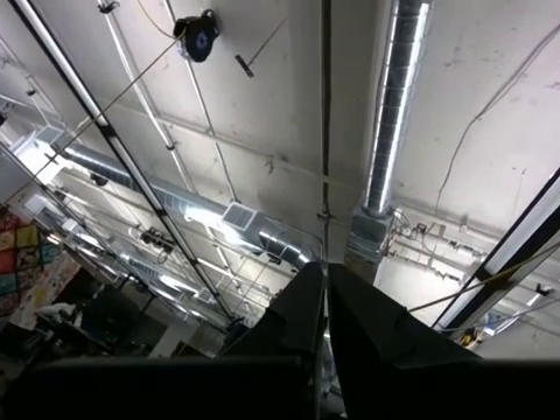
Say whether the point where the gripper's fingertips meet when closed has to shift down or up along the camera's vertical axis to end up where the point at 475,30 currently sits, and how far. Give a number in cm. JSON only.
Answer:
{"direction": "up", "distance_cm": 81.1}

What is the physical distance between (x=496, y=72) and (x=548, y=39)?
0.237m

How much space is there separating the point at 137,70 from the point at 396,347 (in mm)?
3212

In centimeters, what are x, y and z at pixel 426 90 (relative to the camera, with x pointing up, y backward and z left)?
(62.9, -196.3, -77.1)

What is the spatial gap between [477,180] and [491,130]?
15.67 inches

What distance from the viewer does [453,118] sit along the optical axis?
6.626ft

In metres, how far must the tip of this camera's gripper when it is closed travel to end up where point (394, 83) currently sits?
1.804

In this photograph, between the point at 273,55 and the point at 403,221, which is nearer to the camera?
the point at 273,55

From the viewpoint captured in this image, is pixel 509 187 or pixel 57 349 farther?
pixel 57 349

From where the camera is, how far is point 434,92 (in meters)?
1.954

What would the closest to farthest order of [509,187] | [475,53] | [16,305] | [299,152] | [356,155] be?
1. [475,53]
2. [509,187]
3. [356,155]
4. [299,152]
5. [16,305]

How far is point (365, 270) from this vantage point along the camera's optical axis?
334.1 cm

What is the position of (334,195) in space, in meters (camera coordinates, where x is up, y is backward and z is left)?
(0.116, -3.034, -0.438)

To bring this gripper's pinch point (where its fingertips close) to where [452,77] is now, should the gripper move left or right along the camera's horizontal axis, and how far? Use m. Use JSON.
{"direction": "right", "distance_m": 0.842}

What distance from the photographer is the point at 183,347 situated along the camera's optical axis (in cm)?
473.2

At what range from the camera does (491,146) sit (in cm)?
204.5

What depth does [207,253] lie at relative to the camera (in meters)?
4.938

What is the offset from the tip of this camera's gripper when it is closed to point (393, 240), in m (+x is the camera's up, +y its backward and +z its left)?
(-0.239, -3.015, -0.937)

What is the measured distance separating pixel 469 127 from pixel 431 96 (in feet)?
0.918

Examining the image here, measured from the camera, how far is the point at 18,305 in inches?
196.55

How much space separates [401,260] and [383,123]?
1636mm

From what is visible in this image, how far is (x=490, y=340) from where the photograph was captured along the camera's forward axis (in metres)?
3.522

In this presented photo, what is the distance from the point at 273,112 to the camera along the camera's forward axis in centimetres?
259.6

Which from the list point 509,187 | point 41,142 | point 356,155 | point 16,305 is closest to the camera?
point 509,187

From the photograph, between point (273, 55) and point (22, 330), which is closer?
point (273, 55)

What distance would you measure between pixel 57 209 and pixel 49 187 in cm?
33.4

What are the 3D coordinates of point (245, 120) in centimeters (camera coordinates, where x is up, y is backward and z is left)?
(65.4, -279.1, 25.1)
